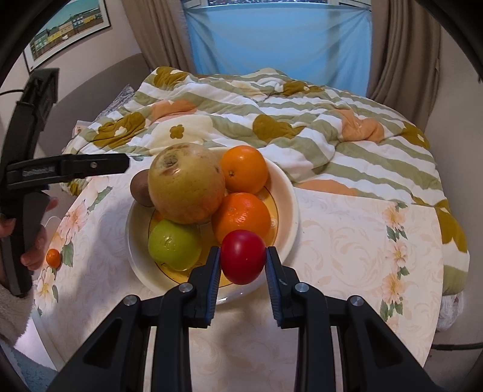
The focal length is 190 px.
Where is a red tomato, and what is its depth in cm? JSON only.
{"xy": [244, 252], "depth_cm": 10.9}
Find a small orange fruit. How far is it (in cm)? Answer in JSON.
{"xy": [242, 210], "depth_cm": 16.8}
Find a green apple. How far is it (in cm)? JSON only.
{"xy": [173, 244], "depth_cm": 15.4}
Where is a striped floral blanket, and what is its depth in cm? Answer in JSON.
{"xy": [334, 140], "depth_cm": 54.0}
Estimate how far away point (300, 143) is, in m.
0.46
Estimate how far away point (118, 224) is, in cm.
24.2
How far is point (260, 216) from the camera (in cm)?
16.9
